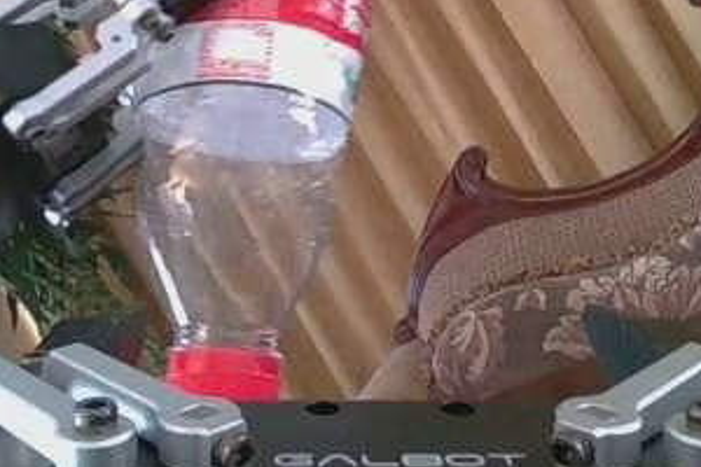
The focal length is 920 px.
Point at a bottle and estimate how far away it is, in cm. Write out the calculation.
Location: (248, 92)
Endpoints: (141, 84), (350, 105)
Size in the image = √((350 - 141)² + (105 - 84)²) = 210 px
Actual size ≈ 6.1 cm
Depth = focal length × actual size / size in the image = 920 × 6.1 / 210 = 26.7 cm
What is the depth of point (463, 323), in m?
1.669
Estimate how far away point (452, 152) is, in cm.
246.2
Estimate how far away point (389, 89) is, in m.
2.509
